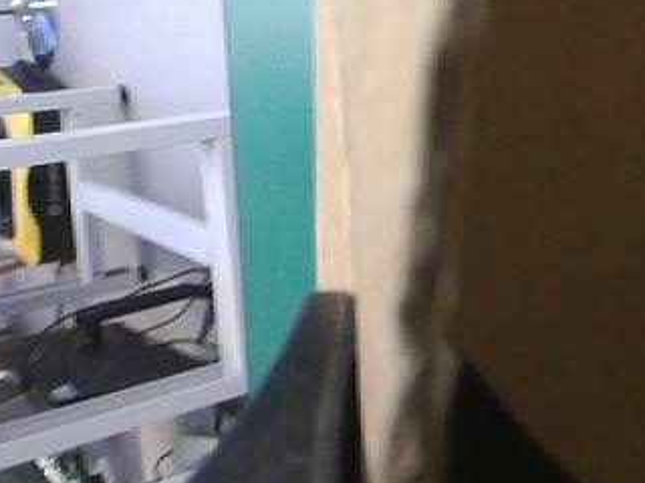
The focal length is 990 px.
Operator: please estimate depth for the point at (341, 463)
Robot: Roughly 8.4 centimeters
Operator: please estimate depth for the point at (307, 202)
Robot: Roughly 49.1 centimeters
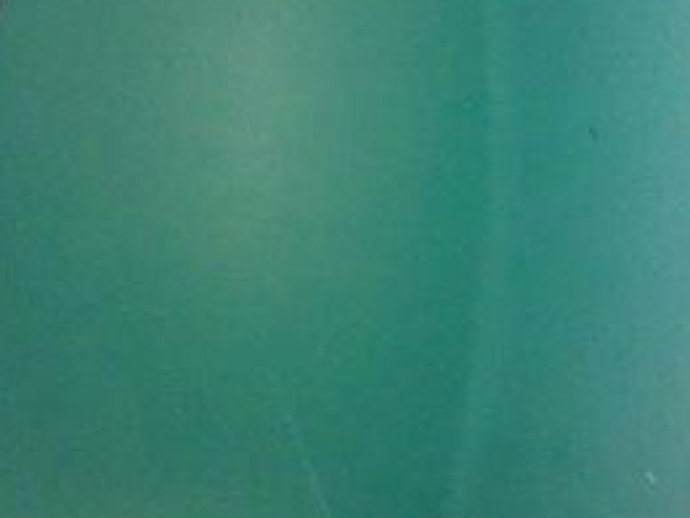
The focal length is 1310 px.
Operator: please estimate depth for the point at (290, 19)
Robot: Roughly 45.1 centimeters
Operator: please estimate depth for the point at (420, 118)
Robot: Roughly 42.5 centimeters
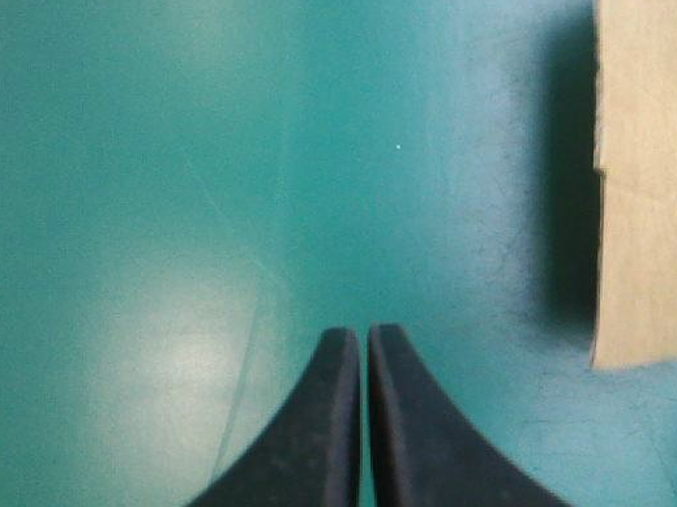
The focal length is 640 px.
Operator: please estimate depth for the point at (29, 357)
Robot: Roughly 31.7 centimeters
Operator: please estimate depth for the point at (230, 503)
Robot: Roughly 6.8 centimeters
